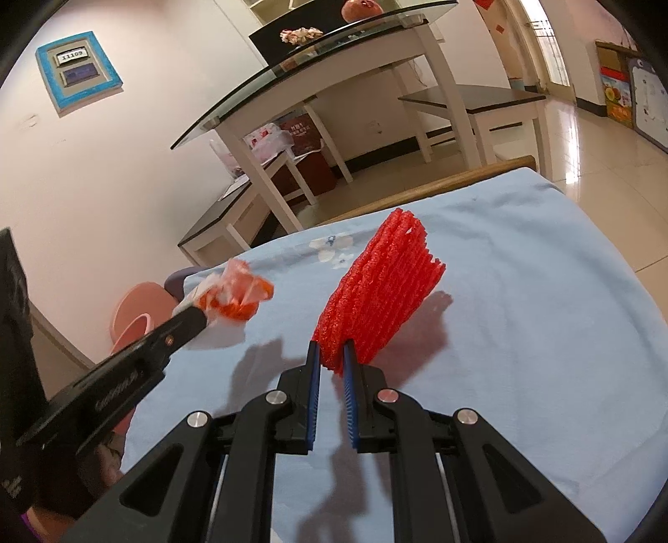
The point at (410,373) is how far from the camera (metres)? Roughly 0.140m.
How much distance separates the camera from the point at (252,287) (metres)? Estimated at 0.167m.
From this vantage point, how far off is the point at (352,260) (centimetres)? I'd say 24.0cm.
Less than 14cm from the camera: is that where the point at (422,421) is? yes
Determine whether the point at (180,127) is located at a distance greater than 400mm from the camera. yes
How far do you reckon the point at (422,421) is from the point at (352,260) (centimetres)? 18.7cm or so.
